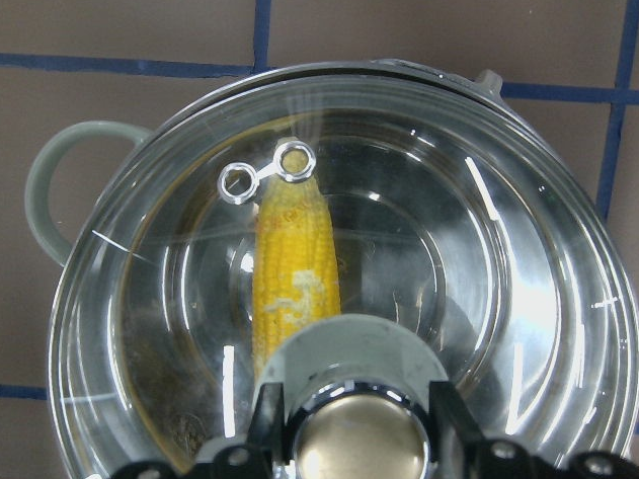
Operator: the camera and the spot at pixel column 401, row 246 less than 10 centimetres apart? Answer yes or no.
Robot: no
Operator: Let me know whether the spot at pixel column 588, row 17 is farther from the camera than 60 centimetres. Answer yes or no.
Robot: no
Operator: Looking at this photo, what's the depth of the spot at pixel column 98, row 40 (cm)? Roughly is fine.
Robot: About 31 centimetres from the camera.
Operator: Find the real distance, not the image one, between the spot at pixel column 401, row 246 and the spot at pixel column 24, row 64. [cm] Roughly is fine.
Robot: Straight line: 28 centimetres.
Operator: How far off is the spot at pixel column 283, row 195 from whoever took this picture (cm)? Roughly is fine.
Robot: It's 23 centimetres away.
Operator: Tell me how far into the scene the spot at pixel column 583, row 126 sits, measured from the camera. [cm] Roughly is fine.
Robot: Somewhere near 31 centimetres.
